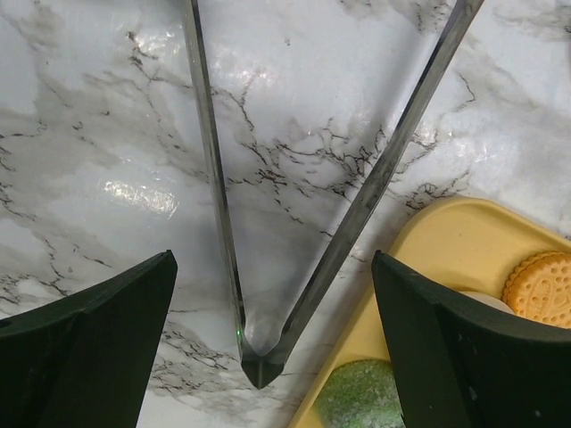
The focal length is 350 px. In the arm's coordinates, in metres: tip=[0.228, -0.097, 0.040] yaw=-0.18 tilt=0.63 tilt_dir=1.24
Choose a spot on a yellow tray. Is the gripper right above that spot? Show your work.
Yellow tray: at (465, 242)
Going straight down, the gripper lands at: (269, 240)
Offset right in the picture: about 0.103 m
Offset up in the picture: about -0.004 m
Picture right, in the arm's axes = (cos(yaw), sin(yaw)) = (cos(-0.18), sin(-0.18)) = (0.984, -0.179)
Picture up, in the arm's axes = (-sin(yaw), cos(yaw)) = (0.179, 0.984)
Move = offset right * picture right + offset up * picture up = 0.103 * (0.984, -0.179) + (-0.004) * (0.179, 0.984) = (0.101, -0.022) m
Goal = tip + move = (0.228, -0.097) + (0.101, -0.022) = (0.329, -0.119) m
Distance to move = sqrt(0.101^2 + (-0.022)^2) = 0.103 m
Lined up (within 0.02 m)? 0.103 >= 0.02, so no
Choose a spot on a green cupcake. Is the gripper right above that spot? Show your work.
Green cupcake: at (358, 397)
Going straight down, the gripper lands at: (269, 240)
Offset right in the picture: about 0.043 m
Offset up in the picture: about -0.081 m
Picture right, in the arm's axes = (cos(yaw), sin(yaw)) = (cos(-0.18), sin(-0.18)) = (0.984, -0.179)
Picture up, in the arm's axes = (-sin(yaw), cos(yaw)) = (0.179, 0.984)
Move = offset right * picture right + offset up * picture up = 0.043 * (0.984, -0.179) + (-0.081) * (0.179, 0.984) = (0.028, -0.087) m
Goal = tip + move = (0.228, -0.097) + (0.028, -0.087) = (0.256, -0.184) m
Distance to move = sqrt(0.028^2 + (-0.087)^2) = 0.091 m
Lined up (within 0.02 m)? 0.091 >= 0.02, so no
